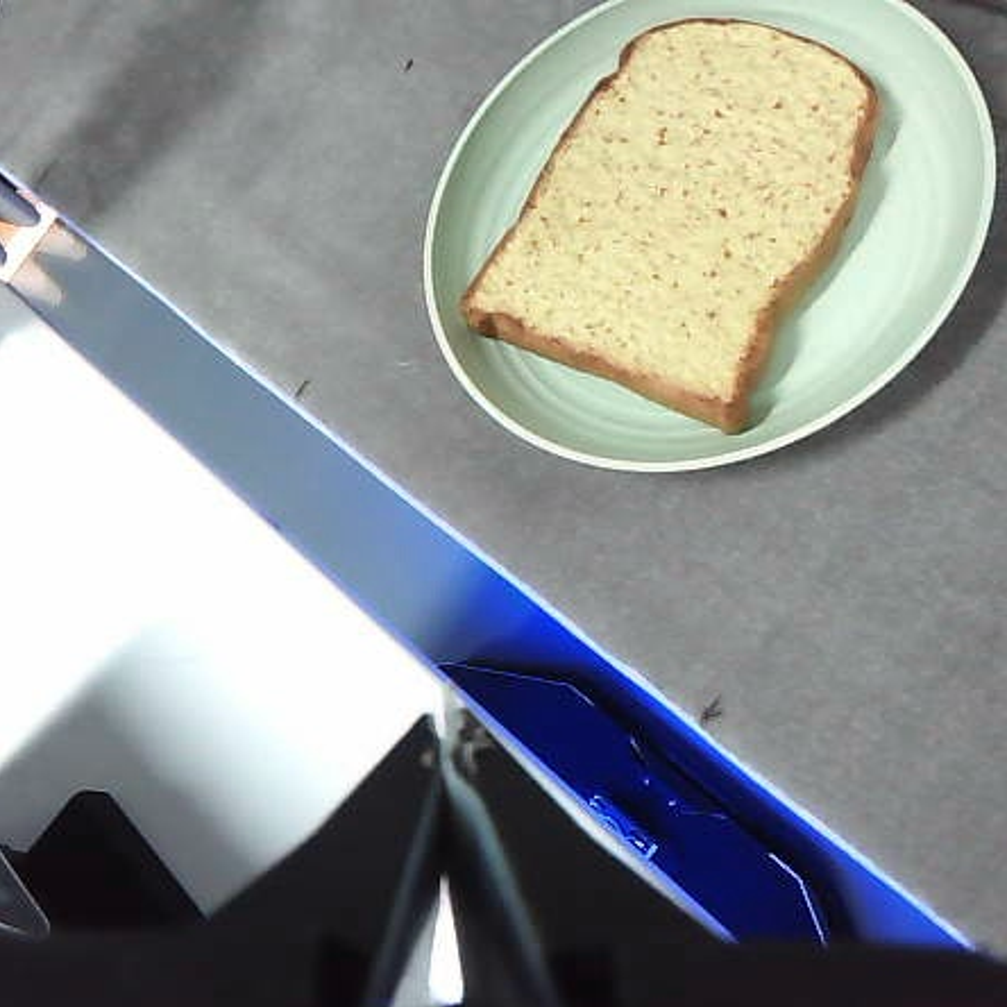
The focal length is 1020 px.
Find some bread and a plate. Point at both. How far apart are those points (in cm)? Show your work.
Bread: at (681, 216), depth ~ 36.0 cm
Plate: at (942, 259), depth ~ 33.0 cm
Gap across the image ~ 8.0 cm
Depth gap = 36.0 - 33.0 = 3.0 cm
Total distance = sqrt(gap across the image**2 + depth gap**2) = sqrt(8.0**2 + 3.0**2) = 8.5 cm
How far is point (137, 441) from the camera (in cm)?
45.9
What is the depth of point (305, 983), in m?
0.054
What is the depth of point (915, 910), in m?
0.300
